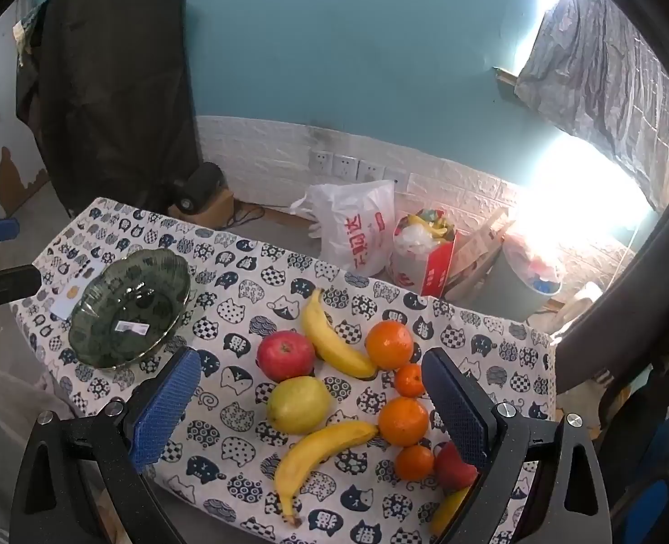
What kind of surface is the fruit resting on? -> The fruit is on a table covered with a white cloth printed with grey, black and navy cats.
How far off is the pear at (x=298, y=410) from whoever took this picture in centimetres? Just the number. -> 27.4
If I'm looking through this camera, how far away is the green bowl at (x=98, y=344) in centimetres? Just the number. -> 33.2
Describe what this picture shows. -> Two black gripper arms with blue pads reach over a cloth-covered table holding assorted fruit and a dark green bowl, with bags and a bin on the floor by a blue and white wall.
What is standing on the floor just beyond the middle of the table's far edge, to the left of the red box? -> A white plastic bag with red writing
